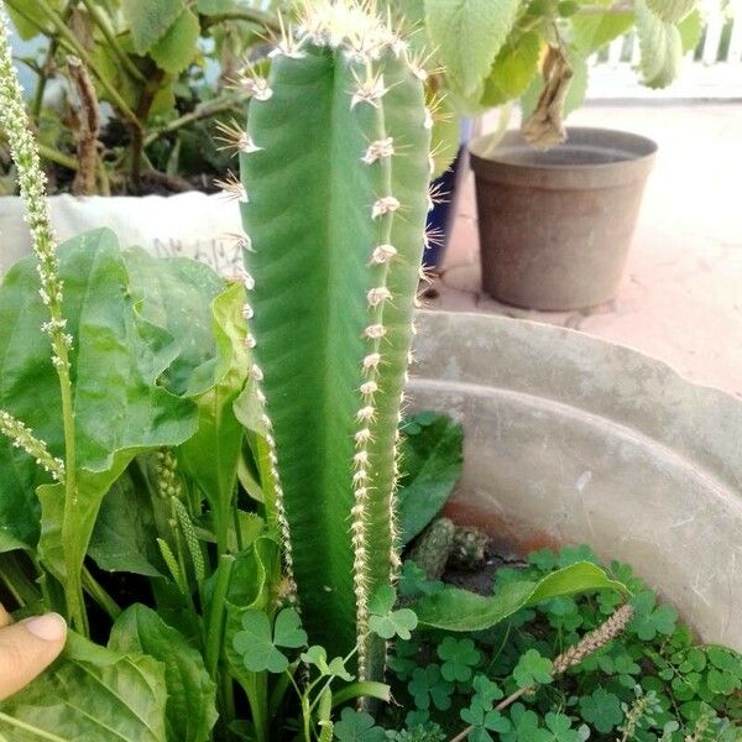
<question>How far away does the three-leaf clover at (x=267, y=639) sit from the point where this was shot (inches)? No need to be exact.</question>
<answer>roughly 26 inches</answer>
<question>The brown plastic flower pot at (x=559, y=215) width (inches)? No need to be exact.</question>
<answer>roughly 8 inches</answer>
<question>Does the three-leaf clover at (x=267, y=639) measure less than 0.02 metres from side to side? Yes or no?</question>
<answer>no</answer>
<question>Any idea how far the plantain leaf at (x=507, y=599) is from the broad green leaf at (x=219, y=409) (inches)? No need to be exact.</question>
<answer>roughly 8 inches</answer>
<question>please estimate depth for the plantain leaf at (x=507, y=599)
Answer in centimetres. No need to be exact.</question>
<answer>roughly 72 centimetres</answer>
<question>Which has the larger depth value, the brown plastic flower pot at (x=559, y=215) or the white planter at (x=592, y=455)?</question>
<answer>the brown plastic flower pot</answer>
